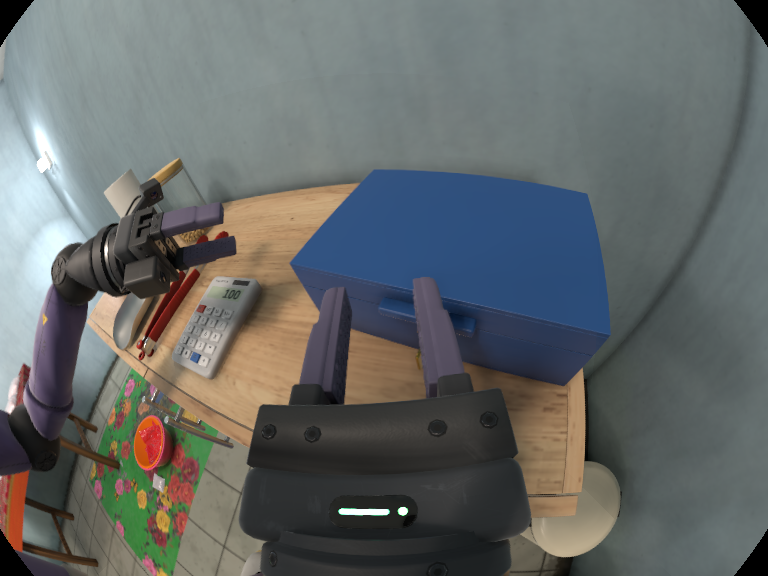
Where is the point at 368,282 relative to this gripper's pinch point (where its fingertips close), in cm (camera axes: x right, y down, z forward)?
(-1.0, -0.8, 6.6)

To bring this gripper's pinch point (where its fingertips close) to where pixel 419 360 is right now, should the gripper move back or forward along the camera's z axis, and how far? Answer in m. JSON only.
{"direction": "forward", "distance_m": 0.063}

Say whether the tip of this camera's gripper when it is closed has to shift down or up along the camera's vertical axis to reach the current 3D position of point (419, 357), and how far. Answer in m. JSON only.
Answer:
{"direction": "down", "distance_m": 0.046}

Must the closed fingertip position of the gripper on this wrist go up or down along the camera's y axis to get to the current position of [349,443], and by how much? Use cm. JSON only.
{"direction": "down", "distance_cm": 3.4}

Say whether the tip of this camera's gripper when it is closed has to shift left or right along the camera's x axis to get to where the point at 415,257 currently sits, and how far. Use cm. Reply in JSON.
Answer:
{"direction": "right", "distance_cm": 2.5}

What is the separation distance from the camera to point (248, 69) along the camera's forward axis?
0.334 meters

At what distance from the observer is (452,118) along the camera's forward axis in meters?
0.355

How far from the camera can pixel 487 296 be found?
165mm

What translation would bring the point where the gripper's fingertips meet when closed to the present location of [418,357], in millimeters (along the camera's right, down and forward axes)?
(26, 46, 59)

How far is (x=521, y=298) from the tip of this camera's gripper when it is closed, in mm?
93

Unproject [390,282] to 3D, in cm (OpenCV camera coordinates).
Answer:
(0.5, -0.4, 18.9)

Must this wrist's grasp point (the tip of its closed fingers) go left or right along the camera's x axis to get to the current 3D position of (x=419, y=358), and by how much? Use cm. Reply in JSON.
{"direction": "right", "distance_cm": 2.7}

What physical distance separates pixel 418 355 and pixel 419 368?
0.018 m

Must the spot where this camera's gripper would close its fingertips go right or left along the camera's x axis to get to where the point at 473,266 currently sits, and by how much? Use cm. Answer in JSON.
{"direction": "right", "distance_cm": 6.4}

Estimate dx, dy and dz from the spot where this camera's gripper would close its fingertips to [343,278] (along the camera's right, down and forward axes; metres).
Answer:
(-0.030, -0.011, 0.077)

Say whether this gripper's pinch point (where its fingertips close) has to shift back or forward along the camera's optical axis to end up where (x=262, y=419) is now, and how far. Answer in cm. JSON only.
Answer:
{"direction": "back", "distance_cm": 6.5}

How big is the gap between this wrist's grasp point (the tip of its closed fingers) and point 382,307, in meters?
0.065

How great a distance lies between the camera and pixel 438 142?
1.291 ft
